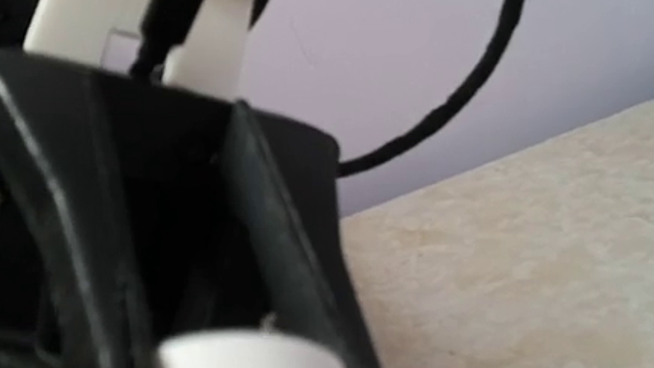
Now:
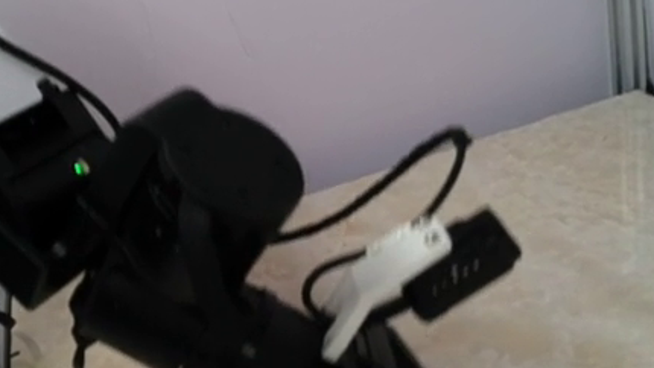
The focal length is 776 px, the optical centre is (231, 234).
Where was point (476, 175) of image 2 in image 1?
[554, 175]
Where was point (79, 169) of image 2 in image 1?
moved
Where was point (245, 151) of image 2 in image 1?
moved
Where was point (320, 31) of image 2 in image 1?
[383, 34]
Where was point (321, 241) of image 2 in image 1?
[394, 251]
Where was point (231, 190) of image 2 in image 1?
moved
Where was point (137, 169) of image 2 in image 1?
moved
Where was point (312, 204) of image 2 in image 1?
[385, 211]
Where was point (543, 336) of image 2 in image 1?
[632, 345]
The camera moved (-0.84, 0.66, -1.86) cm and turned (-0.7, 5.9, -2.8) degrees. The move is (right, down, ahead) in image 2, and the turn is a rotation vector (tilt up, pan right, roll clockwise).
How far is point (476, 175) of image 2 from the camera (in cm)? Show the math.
In image 1: (554, 175)
Lens distortion: too large to triangulate
Estimated depth ≈ 70.6 cm
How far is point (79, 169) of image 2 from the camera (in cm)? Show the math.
In image 1: it moved, so can't triangulate
Estimated depth ≈ 34.5 cm
